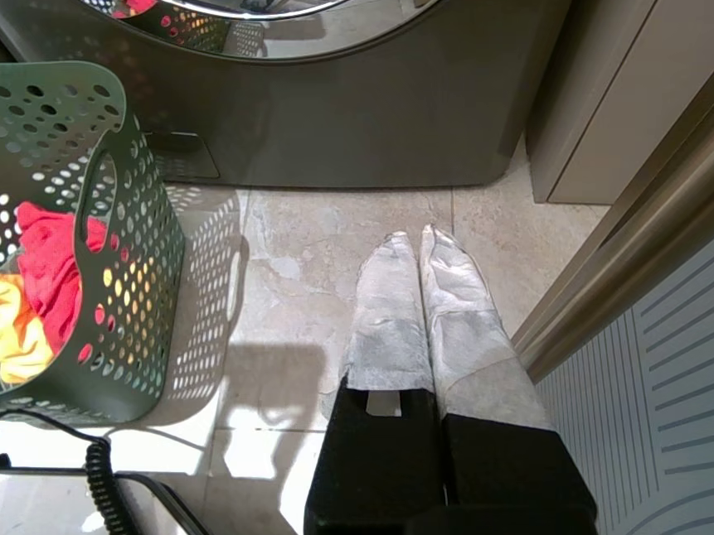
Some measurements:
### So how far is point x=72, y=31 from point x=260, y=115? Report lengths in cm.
Around 23.2 centimetres, point to point.

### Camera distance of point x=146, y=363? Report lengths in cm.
Estimated at 67.2 centimetres.

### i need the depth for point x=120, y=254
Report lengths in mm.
Approximately 578 millimetres.

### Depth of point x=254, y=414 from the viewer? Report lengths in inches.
Approximately 28.4 inches.

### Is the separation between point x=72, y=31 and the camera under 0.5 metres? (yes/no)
no

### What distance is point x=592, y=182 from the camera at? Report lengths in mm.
Point x=592, y=182 sits about 784 millimetres away.

